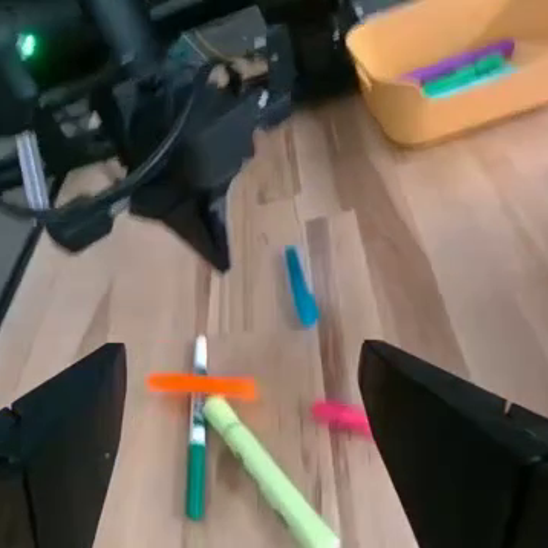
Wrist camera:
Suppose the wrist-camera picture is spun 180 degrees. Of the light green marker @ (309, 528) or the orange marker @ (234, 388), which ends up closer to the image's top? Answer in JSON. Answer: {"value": "the light green marker"}
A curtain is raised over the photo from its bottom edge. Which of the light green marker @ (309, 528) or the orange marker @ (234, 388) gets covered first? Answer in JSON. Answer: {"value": "the light green marker"}
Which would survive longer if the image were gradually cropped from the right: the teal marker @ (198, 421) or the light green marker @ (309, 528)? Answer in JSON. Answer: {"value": "the teal marker"}
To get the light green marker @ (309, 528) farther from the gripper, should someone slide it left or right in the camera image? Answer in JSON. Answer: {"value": "right"}
